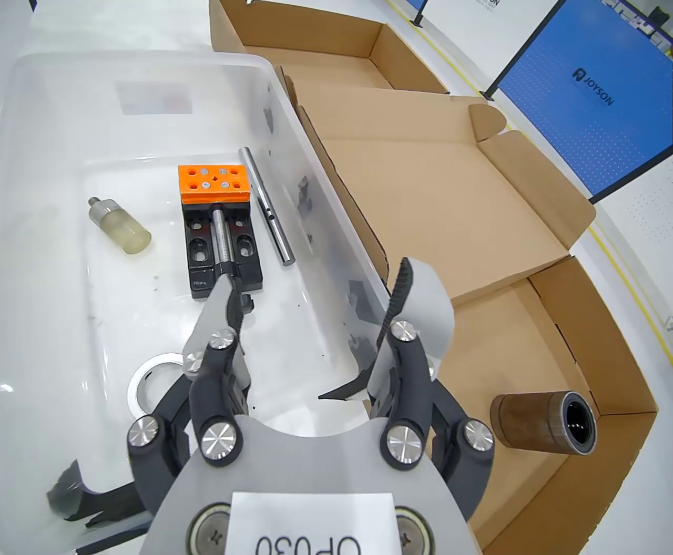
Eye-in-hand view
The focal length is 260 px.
Operator: Which is the far one, the cardboard box @ (426, 174) or the orange end block? Use a full sentence.
Robot: Out of the cardboard box @ (426, 174) and the orange end block, the one further from the camera is the cardboard box.
Operator: Can u tell how long the orange end block is
Use a full sentence.
Robot: The actual length of the orange end block is close to 5.4 centimetres.
